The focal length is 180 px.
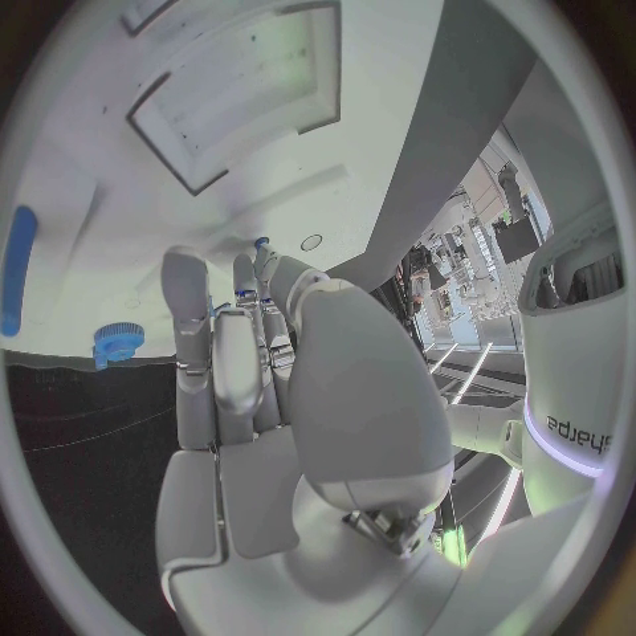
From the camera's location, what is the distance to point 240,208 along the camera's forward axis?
0.10 metres

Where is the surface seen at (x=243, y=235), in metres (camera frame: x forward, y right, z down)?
(0.119, -0.050, -0.048)

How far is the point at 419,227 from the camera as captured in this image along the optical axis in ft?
0.90

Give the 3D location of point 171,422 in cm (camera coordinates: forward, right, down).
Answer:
(60.0, -62.4, 37.1)

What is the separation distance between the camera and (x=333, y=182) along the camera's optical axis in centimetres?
11.4

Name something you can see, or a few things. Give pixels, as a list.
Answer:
- tiny blue peg (260, 243)

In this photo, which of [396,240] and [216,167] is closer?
[216,167]

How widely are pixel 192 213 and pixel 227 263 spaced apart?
2.14 inches

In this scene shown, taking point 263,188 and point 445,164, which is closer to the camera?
point 263,188

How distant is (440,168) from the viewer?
14.0 centimetres

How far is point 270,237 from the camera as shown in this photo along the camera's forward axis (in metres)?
0.14

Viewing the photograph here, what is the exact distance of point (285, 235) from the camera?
0.14 m

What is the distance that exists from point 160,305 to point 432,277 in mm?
3275

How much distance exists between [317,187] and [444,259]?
3.70 metres

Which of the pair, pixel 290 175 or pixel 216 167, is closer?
pixel 216 167

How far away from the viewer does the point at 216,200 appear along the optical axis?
85mm

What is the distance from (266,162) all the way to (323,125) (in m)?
0.04

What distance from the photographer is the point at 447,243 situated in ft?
8.55
